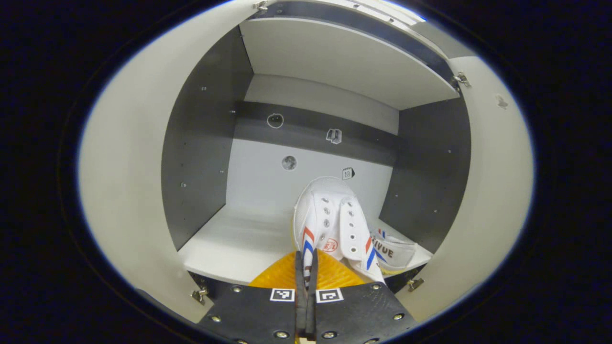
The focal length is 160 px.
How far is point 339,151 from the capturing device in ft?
1.11

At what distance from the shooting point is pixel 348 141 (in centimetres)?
33.5

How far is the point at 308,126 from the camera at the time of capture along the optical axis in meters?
0.31

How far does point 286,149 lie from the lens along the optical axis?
0.32 metres

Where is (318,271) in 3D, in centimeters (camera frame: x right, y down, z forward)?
(0.9, 8.0, 9.1)

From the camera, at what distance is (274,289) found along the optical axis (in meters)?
0.07

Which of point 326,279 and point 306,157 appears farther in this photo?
point 306,157

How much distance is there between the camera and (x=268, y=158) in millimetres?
314

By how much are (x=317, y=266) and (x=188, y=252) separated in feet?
0.66

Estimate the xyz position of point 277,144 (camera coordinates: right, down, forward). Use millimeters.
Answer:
(-59, -74, 308)

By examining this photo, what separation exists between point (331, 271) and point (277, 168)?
10.39 inches

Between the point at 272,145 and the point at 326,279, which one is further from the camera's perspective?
the point at 272,145

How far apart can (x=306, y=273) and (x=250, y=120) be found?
306mm

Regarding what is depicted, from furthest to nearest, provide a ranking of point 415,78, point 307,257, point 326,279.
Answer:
point 415,78 → point 307,257 → point 326,279

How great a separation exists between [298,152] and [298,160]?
1.9cm

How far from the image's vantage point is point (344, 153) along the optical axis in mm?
341

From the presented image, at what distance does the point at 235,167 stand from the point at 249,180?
4.4 cm

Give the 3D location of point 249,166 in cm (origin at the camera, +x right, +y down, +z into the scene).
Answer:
(-12.1, -2.3, 31.2)

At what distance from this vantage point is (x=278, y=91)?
0.921ft

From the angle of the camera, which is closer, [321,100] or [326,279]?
[326,279]

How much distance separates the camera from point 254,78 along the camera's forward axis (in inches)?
10.28

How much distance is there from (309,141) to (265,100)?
0.14 m

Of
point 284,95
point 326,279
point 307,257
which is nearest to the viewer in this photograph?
point 326,279
